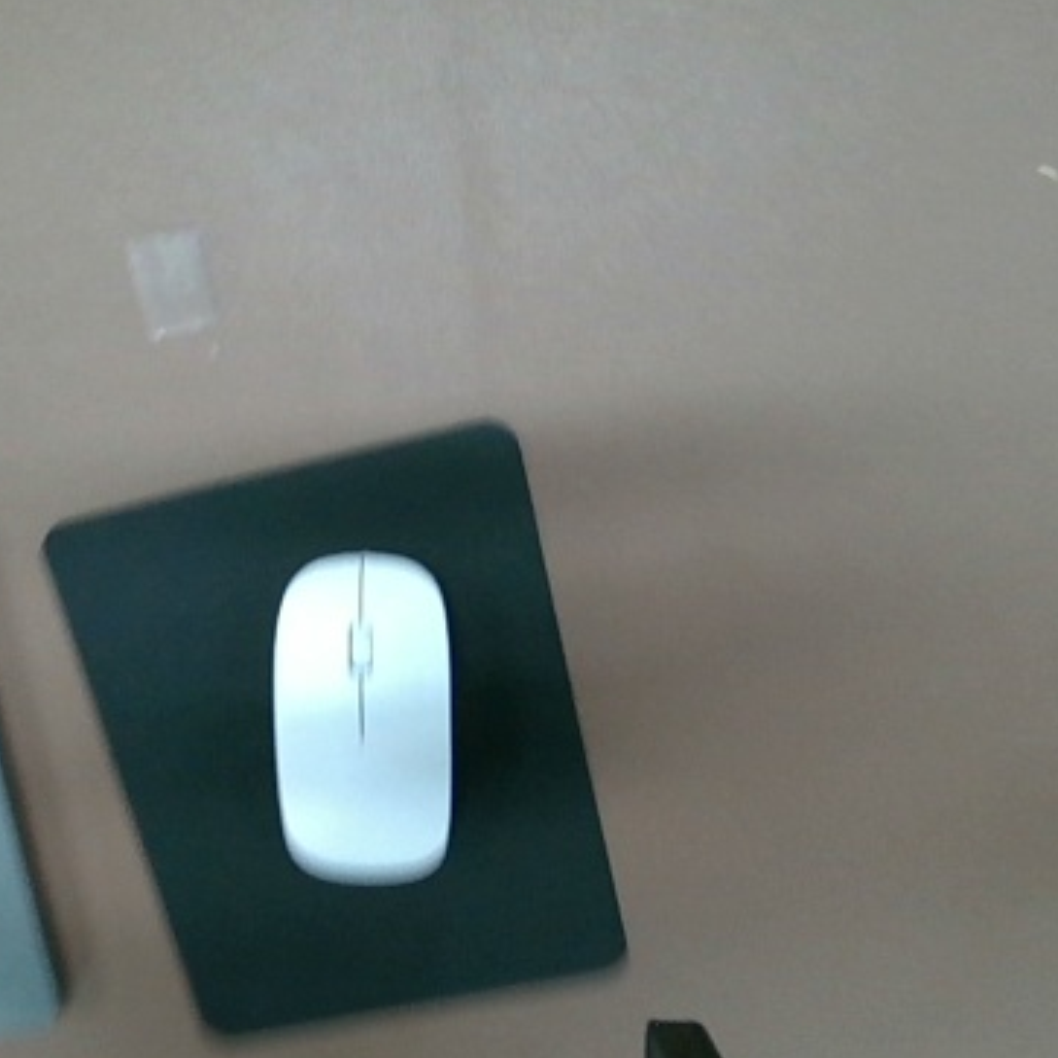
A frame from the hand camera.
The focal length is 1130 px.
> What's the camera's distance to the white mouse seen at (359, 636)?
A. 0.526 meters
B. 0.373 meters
B
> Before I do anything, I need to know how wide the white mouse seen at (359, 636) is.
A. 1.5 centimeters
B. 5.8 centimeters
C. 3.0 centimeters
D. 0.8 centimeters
B
